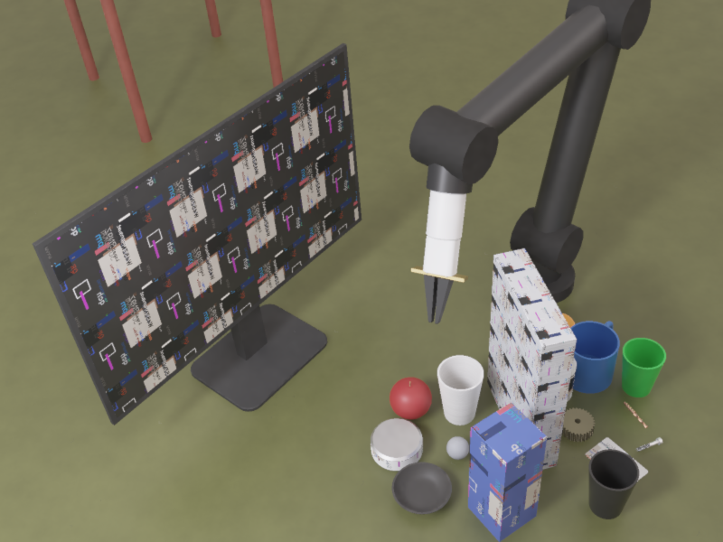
From where the camera stands, is the surface at (521, 185) or the surface at (258, 509) closer?
A: the surface at (521, 185)
B: the surface at (258, 509)
-> B
What's farther from the viewpoint: the gear at (577, 425) or the box at (529, 348)?
A: the box
B: the gear
-> B
As seen in the photo, which lies farther from the camera: the cup at (460, 378) or the surface at (407, 109)?
A: the cup at (460, 378)
B: the surface at (407, 109)
-> B
the camera and the surface at (560, 260) more than 80 cm apart?
A: No
B: Yes
-> B
what is distance of the surface at (455, 393) to the camera
A: 594 cm
B: 286 cm
C: 138 cm
-> C
Distance of the surface at (213, 129) from the lens?
A: 60 cm
B: 125 cm
C: 260 cm
-> B
